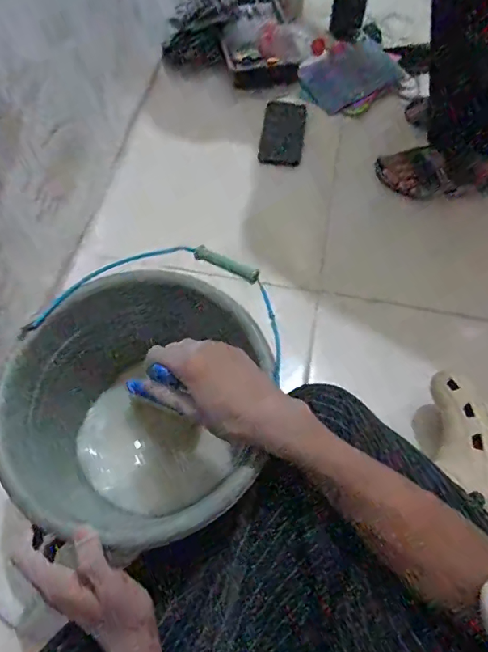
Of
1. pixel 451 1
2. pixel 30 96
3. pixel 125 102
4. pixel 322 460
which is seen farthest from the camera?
pixel 125 102

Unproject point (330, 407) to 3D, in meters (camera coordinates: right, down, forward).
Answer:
(0.085, 0.079, 0.437)

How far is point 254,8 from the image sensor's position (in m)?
1.034

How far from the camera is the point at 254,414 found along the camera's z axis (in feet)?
1.302

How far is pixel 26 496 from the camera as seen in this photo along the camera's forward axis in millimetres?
390

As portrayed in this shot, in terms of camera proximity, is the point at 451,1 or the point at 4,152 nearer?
the point at 4,152

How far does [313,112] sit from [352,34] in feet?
1.049

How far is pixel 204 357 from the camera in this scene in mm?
400

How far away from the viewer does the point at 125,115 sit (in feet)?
2.728

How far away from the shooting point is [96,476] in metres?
0.531

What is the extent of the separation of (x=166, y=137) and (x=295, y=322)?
41.9 cm

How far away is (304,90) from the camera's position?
0.972 meters

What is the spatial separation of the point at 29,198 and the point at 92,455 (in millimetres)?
347

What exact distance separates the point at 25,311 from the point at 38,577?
0.368 m

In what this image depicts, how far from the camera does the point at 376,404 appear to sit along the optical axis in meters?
0.662

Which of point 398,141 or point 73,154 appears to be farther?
point 398,141

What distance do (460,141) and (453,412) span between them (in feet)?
1.628

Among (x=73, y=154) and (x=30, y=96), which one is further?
(x=73, y=154)

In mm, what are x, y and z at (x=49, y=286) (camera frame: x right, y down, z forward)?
(-290, -59, 669)

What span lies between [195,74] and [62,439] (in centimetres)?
80.6

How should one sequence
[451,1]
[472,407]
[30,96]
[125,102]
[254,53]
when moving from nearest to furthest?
[472,407] → [30,96] → [451,1] → [125,102] → [254,53]

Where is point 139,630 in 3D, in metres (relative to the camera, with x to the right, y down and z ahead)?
(-0.086, 0.249, 0.367)

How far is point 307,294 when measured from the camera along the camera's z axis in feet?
2.266
